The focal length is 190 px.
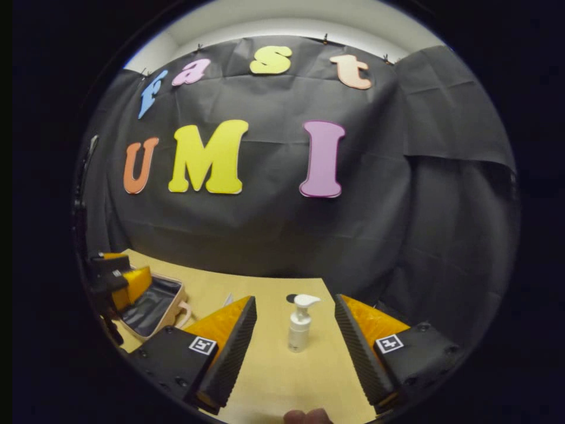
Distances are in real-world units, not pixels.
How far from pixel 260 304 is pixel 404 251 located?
2.223ft

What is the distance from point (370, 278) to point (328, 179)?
530mm

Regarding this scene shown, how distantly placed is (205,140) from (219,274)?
0.622m

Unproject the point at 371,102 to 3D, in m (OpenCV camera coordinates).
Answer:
(0.403, -0.590, 0.668)

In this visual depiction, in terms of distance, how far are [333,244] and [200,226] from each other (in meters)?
0.524

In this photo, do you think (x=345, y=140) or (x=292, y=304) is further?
(x=345, y=140)

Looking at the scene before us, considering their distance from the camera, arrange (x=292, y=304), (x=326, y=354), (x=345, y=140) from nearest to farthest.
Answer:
(x=326, y=354)
(x=292, y=304)
(x=345, y=140)

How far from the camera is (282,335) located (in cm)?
36.9

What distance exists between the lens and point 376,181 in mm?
703

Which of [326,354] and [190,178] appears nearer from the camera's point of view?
[326,354]

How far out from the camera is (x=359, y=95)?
667 mm

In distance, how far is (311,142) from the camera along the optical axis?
0.630 metres

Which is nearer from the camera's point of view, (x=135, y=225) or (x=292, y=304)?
(x=292, y=304)

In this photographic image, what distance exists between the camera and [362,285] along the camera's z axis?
73.2 cm

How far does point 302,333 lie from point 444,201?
2.490 feet

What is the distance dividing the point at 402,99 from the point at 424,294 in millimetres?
1188

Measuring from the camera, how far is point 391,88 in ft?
2.348

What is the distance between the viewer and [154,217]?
69.2 cm

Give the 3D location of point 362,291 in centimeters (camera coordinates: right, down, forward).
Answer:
(36.4, 41.8, 74.1)

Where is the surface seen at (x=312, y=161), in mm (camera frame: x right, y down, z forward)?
(103, -204, 633)

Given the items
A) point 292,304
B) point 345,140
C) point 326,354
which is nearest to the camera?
point 326,354

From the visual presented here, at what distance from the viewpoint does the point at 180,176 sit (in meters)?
0.677

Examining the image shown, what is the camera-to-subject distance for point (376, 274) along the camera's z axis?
2.397ft
